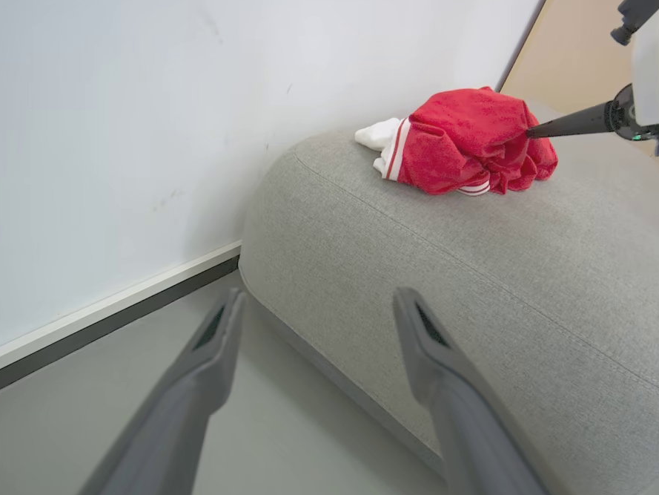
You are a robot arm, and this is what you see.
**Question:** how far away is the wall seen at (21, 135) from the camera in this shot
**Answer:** 32.6 cm

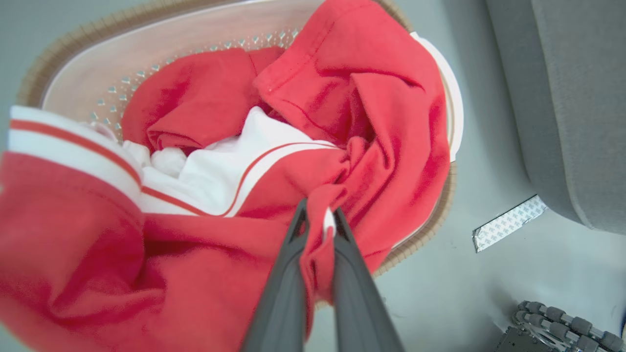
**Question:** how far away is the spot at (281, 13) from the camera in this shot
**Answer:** 20.3 cm

